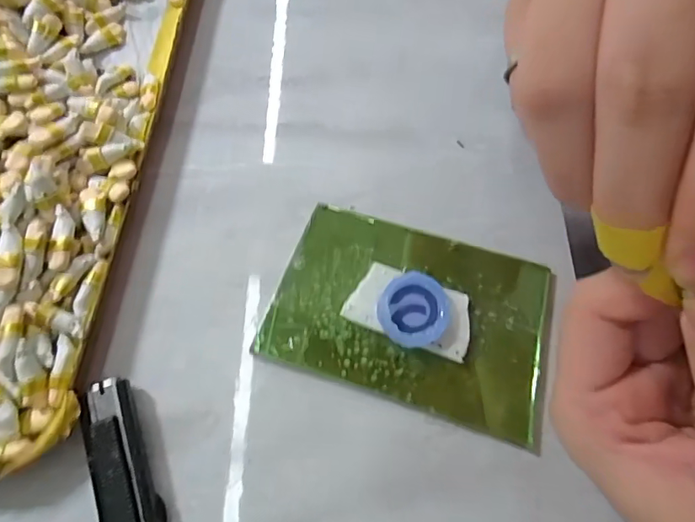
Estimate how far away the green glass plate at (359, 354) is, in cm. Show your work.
Endpoints: (280, 279), (545, 371)
Actual size ≈ 10.7 cm
Size in the image = sqrt((545 - 280)^2 + (371 - 279)^2) = 281 px
Focal length ≈ 480 px
Distance = focal length * actual size / size in the image = 480 * 10.7 / 281 = 18.3 cm
